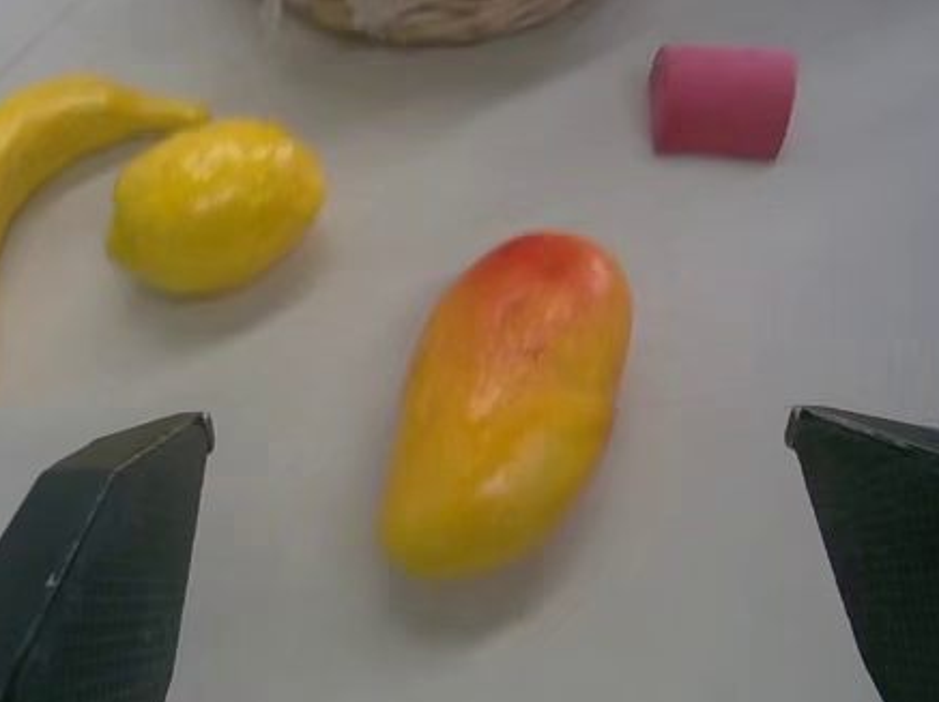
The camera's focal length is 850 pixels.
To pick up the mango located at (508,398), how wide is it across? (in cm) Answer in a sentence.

It measures about 5.7 cm.

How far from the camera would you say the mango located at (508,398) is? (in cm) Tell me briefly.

Estimated at 21.5 cm.

